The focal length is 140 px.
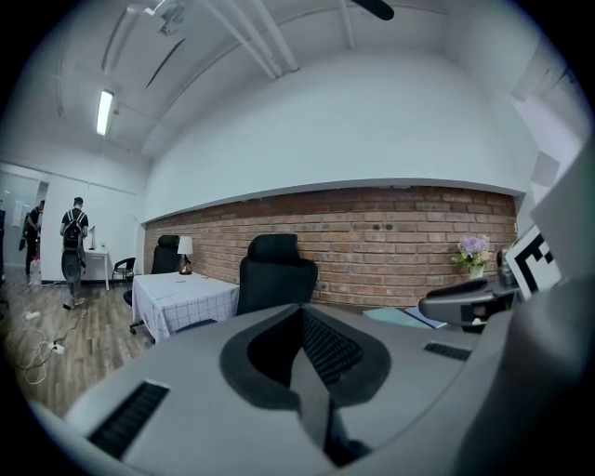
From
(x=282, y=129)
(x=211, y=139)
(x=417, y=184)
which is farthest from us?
(x=211, y=139)

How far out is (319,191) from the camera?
0.853 meters

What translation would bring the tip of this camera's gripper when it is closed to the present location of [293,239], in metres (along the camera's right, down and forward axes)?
(-0.042, -0.046, 0.656)

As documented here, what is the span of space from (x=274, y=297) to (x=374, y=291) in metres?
0.556

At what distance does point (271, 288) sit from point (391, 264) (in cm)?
68.3

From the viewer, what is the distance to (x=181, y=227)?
1.449 meters

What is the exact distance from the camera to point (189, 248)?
1.178 m

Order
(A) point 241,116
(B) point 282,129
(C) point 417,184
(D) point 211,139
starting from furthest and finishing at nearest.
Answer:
(D) point 211,139
(A) point 241,116
(B) point 282,129
(C) point 417,184

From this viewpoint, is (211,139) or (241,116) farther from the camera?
(211,139)

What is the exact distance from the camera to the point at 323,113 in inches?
28.78

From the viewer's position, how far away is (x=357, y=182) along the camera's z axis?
678mm

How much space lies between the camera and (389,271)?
2.224 ft

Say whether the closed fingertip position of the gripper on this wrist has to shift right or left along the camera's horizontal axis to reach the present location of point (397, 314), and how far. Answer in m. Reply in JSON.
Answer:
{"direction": "right", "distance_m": 0.420}

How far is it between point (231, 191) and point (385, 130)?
107.9 centimetres

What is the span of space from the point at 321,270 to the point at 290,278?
0.191m

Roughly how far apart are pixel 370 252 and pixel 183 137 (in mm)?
2854

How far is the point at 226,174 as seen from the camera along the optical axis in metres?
0.991

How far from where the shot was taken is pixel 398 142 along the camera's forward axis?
0.569 metres

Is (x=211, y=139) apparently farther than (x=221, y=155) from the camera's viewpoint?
Yes

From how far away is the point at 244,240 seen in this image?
3.408 ft

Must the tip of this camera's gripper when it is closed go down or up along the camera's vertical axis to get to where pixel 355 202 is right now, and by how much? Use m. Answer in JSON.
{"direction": "up", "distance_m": 0.263}

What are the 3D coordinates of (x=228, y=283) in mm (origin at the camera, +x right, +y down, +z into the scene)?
(-595, 376, 1067)

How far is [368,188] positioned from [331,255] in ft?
1.485

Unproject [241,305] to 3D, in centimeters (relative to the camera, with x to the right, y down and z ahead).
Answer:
(-36.7, 42.5, 79.6)

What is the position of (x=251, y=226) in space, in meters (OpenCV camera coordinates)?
(-0.364, -0.089, 1.025)

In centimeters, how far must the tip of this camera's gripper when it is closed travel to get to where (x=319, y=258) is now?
72.7

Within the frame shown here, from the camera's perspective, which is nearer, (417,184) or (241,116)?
(417,184)
